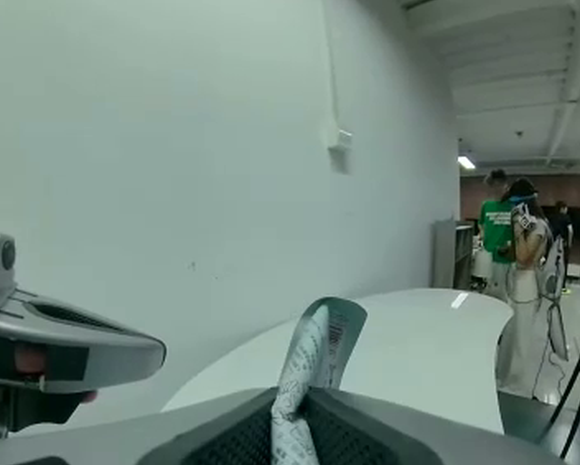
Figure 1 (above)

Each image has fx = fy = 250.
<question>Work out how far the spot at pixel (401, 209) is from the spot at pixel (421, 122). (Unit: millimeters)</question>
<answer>Around 670 mm</answer>
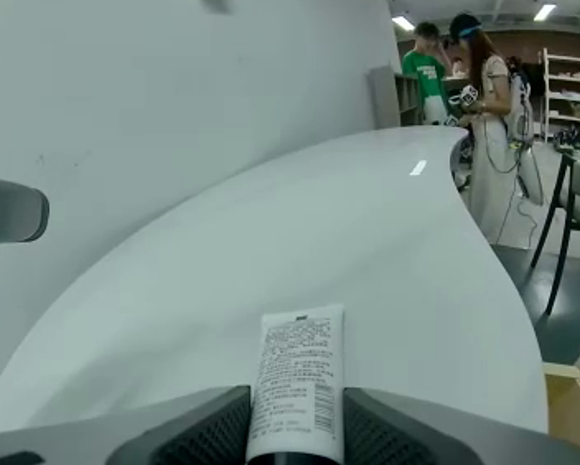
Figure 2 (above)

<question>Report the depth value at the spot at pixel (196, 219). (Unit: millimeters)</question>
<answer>Around 425 mm</answer>
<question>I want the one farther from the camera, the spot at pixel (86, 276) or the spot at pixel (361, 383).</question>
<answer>The spot at pixel (86, 276)</answer>
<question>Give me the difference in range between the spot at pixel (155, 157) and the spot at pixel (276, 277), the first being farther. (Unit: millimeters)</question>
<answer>Around 313 mm</answer>
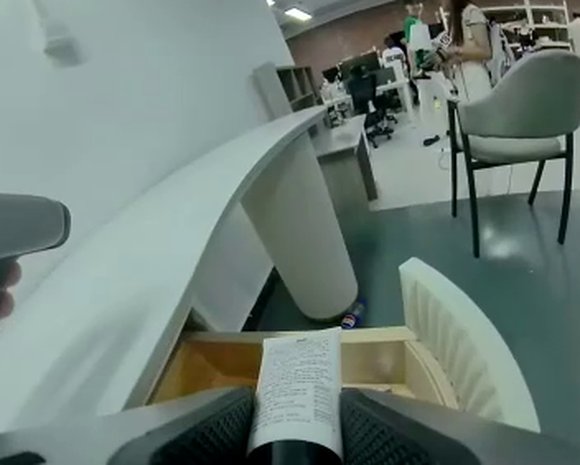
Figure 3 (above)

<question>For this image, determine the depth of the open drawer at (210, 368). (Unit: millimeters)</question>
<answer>Around 297 mm</answer>
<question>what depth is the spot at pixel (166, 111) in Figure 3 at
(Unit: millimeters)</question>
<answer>Around 862 mm</answer>
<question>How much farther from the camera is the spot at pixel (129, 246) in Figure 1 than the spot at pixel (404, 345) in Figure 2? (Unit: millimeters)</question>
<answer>327 mm</answer>
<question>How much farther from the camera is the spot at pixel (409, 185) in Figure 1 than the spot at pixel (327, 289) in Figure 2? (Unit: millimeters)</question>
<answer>1100 mm</answer>
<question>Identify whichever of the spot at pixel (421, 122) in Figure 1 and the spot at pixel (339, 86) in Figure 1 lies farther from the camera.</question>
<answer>The spot at pixel (421, 122) in Figure 1</answer>
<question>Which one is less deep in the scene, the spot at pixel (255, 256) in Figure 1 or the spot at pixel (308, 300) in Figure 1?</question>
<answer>The spot at pixel (255, 256) in Figure 1</answer>
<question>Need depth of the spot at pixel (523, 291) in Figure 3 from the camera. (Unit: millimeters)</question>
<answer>Around 723 mm</answer>
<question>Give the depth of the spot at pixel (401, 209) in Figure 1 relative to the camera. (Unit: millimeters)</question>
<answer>Around 1212 mm</answer>
